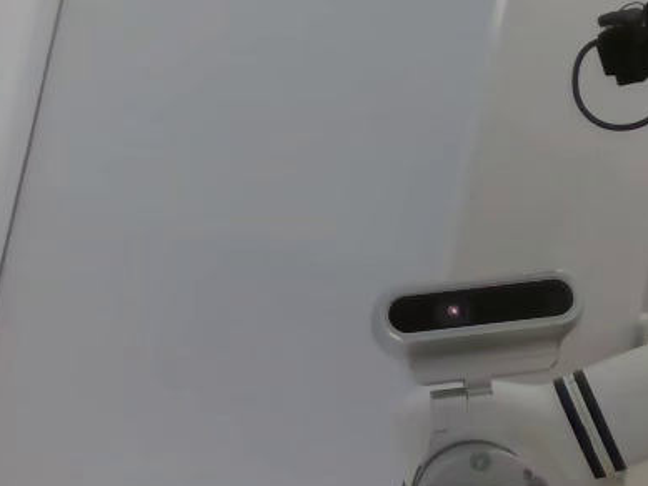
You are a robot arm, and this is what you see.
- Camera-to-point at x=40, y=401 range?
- Maybe 86.2 centimeters.
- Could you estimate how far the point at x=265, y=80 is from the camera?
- Estimated at 85.2 centimeters.
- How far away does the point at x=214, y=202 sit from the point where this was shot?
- It's roughly 85.3 centimeters from the lens.
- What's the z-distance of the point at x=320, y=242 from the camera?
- Its depth is about 84.0 centimeters.
